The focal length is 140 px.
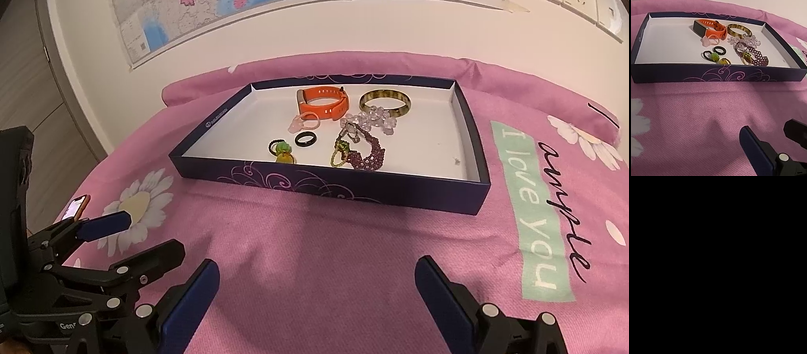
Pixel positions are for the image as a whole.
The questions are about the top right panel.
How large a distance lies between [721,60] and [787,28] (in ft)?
1.254

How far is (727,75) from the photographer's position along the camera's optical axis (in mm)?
187

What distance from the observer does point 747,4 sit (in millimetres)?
378

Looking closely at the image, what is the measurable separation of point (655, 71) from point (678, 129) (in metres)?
0.072

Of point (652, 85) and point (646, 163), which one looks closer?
point (646, 163)

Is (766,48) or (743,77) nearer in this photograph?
(743,77)

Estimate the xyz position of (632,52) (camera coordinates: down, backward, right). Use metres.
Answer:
(-0.046, -0.151, -0.107)

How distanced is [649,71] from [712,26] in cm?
20.2

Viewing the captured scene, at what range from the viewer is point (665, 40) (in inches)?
9.03

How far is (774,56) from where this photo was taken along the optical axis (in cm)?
28.5

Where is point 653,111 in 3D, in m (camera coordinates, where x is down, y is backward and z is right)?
(0.026, -0.140, -0.070)

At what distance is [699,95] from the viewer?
17.0cm

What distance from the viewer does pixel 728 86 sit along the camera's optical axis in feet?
0.635

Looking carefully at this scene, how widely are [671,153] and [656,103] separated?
0.200 feet

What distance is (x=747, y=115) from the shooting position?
0.170 metres

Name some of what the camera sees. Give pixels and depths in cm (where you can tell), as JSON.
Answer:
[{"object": "amber bangle", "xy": [738, 29]}, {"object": "black ring", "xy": [719, 50]}, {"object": "dark blue box tray", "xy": [717, 76], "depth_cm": 18.4}, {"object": "orange wristband", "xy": [709, 28]}, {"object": "purple beaded bracelet", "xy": [755, 56]}]

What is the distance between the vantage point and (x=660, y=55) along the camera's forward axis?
0.199 meters

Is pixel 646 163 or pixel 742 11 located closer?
pixel 646 163
